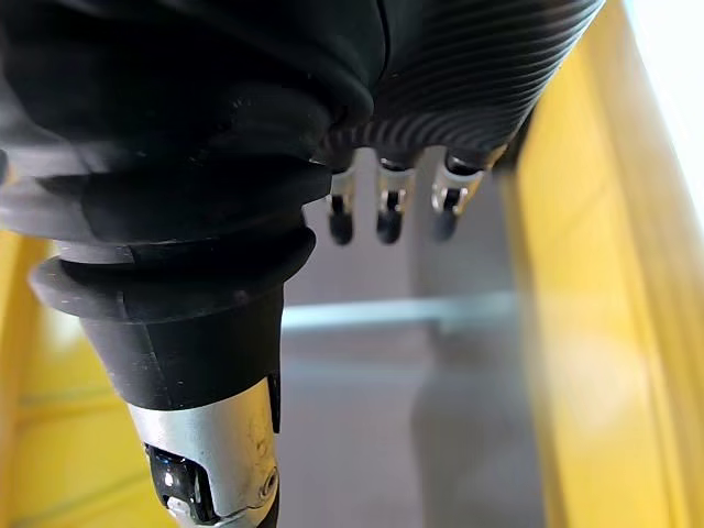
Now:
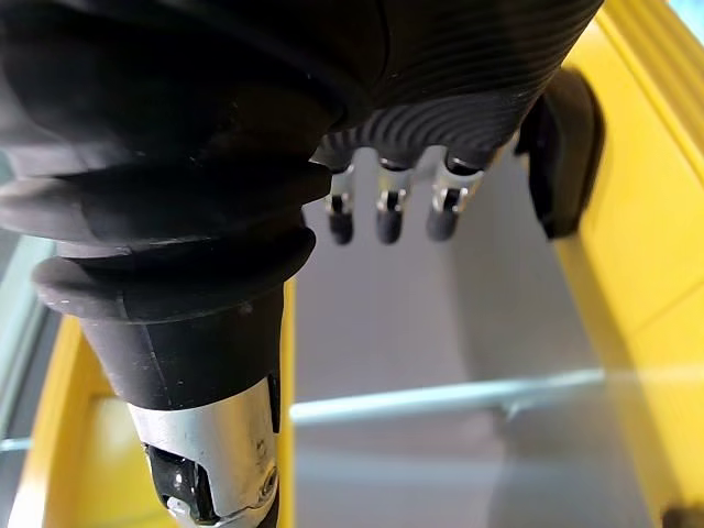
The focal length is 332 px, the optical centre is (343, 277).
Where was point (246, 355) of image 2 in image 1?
on the gripper
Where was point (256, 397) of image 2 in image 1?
on the gripper
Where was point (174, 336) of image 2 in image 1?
on the gripper
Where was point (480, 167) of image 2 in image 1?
on the gripper
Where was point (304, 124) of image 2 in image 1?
on the gripper
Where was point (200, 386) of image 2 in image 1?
on the gripper
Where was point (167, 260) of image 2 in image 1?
on the gripper
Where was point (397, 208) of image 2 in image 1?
on the gripper
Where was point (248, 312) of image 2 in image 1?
on the gripper
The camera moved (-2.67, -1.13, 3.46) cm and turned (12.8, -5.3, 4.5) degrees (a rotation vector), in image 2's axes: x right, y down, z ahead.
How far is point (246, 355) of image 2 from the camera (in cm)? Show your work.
Same point in image 1: it moves with the camera, so can't triangulate
Depth ~ 7.8 cm
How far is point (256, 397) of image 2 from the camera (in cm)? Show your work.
Same point in image 1: it moves with the camera, so can't triangulate
Depth ~ 8.7 cm
